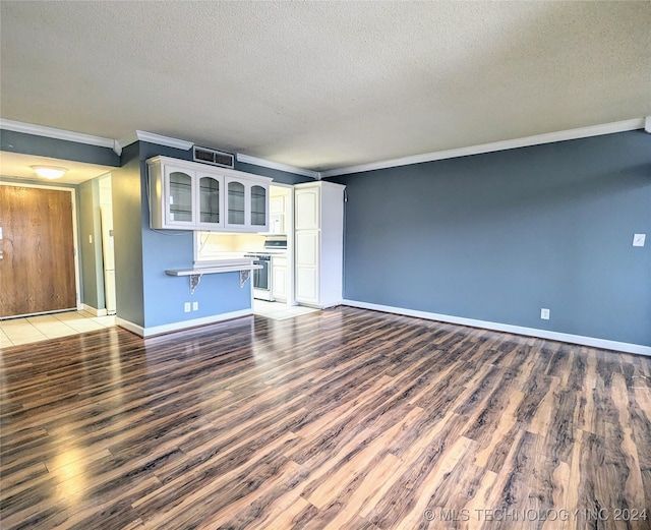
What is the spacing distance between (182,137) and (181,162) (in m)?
0.34

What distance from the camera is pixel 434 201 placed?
4.84 meters

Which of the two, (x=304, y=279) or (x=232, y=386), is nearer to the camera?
(x=232, y=386)

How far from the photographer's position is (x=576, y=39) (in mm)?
2002

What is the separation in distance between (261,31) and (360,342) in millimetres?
3120

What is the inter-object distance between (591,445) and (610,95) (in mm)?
2764

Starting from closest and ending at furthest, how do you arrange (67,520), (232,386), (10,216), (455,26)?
(67,520), (455,26), (232,386), (10,216)

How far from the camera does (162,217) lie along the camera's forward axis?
374 centimetres

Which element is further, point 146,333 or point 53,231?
point 53,231

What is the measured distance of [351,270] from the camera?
5.91 metres

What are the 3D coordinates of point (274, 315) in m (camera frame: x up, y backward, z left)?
(-0.80, -5.15, 0.80)

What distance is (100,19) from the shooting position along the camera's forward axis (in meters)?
1.82

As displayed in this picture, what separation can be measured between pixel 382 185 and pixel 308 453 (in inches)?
172

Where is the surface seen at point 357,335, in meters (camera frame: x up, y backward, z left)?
(-0.89, -4.18, -0.41)

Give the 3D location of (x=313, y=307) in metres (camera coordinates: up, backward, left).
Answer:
(-0.74, -5.72, 0.20)

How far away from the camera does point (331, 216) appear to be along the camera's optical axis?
18.5 feet

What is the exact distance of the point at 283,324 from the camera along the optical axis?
15.4 ft

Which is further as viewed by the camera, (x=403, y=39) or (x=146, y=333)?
(x=146, y=333)

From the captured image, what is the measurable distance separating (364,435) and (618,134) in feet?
13.3

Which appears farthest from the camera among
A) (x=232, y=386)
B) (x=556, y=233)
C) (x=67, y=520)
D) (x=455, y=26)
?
(x=556, y=233)

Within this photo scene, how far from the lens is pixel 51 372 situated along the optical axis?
298cm

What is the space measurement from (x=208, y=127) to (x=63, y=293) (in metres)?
3.98

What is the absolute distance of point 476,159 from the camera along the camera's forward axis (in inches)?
174
